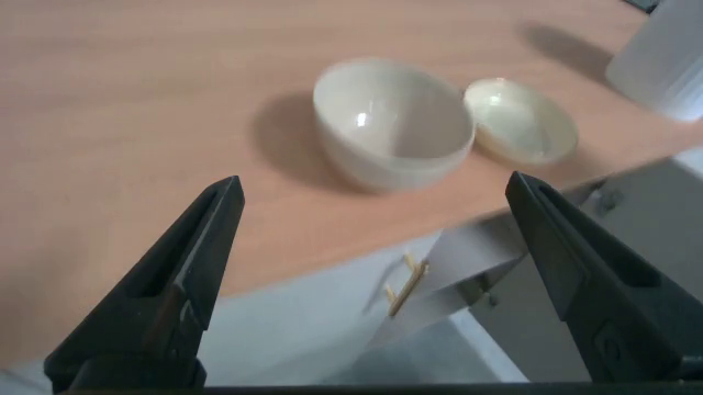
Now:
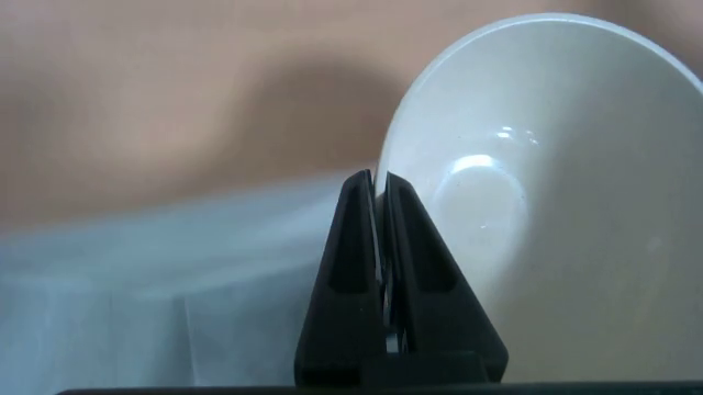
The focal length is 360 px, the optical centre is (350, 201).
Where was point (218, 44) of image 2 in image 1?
[267, 190]
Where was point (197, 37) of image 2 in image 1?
[253, 187]
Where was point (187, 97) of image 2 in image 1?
[254, 226]
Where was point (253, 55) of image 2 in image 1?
[292, 194]
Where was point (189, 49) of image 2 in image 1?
[249, 196]
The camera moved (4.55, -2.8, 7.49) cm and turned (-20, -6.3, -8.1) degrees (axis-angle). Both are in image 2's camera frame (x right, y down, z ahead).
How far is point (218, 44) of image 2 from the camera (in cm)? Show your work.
In image 1: (267, 190)
Lens distortion: small
Corrected for the turn = (267, 190) rotated by (20, 6.3, 8.1) degrees = (315, 49)
Disparity in x = 315 - 218 = 97 px
Pixels from centre = 315 - 350 = -35 px
Depth = (focal length × move right - pixels from centre × move ahead) / disparity = (360 × 4.55 - (-35) × 7.49) / 97 = (1638 - (-262.15)) / 97 = 1900.15 / 97 = 19.6 cm
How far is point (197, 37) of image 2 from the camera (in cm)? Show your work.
In image 1: (253, 187)
Lens distortion: small
Corrected for the turn = (253, 187) rotated by (20, 6.3, 8.1) degrees = (301, 44)
Disparity in x = 301 - 197 = 104 px
Pixels from centre = 301 - 350 = -49 px
Depth = (focal length × move right - pixels from centre × move ahead) / disparity = (360 × 4.55 - (-49) × 7.49) / 104 = (1638 - (-367.01)) / 104 = 2005.01 / 104 = 19.3 cm
